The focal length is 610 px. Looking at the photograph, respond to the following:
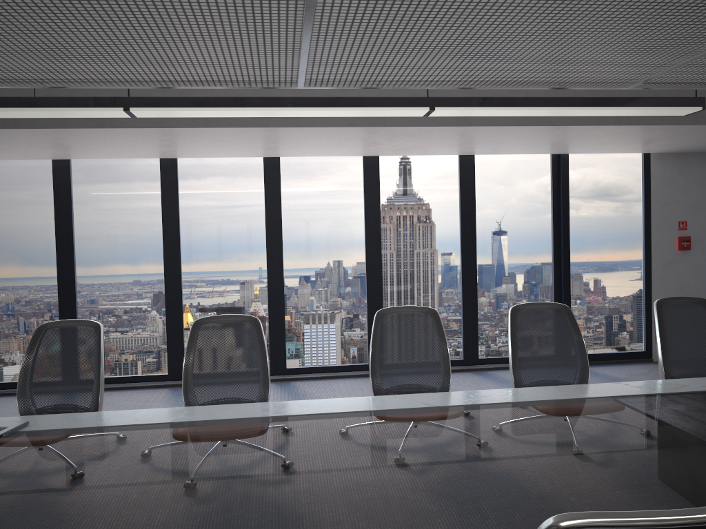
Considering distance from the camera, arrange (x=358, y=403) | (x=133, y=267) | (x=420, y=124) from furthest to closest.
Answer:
(x=133, y=267) > (x=420, y=124) > (x=358, y=403)

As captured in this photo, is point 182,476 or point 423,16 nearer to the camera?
point 423,16

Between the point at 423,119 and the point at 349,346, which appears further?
the point at 349,346

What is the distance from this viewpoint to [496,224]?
24.1ft

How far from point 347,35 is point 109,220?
536 centimetres

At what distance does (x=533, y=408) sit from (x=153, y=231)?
16.8ft

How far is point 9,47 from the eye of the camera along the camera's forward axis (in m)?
2.23

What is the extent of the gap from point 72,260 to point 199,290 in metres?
1.42

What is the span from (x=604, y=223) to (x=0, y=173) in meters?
6.96

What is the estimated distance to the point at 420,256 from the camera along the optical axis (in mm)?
7248

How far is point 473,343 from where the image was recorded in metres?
7.34

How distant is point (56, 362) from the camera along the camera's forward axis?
3.41m

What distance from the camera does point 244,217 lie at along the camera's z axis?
699 centimetres

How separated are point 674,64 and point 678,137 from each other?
4.02 m

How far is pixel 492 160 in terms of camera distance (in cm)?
731

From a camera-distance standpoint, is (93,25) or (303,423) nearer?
(93,25)

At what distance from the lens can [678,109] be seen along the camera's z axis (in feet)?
14.3

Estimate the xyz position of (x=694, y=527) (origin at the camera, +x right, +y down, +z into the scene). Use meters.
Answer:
(0.49, 0.38, 0.87)

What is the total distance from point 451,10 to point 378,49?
1.44 ft

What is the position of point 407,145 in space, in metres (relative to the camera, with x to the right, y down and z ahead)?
(0.55, -1.21, 6.23)

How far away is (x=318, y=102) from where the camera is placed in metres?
4.06

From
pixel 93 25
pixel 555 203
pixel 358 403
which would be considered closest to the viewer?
pixel 93 25

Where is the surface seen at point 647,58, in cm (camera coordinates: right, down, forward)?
(125, -87, 258)
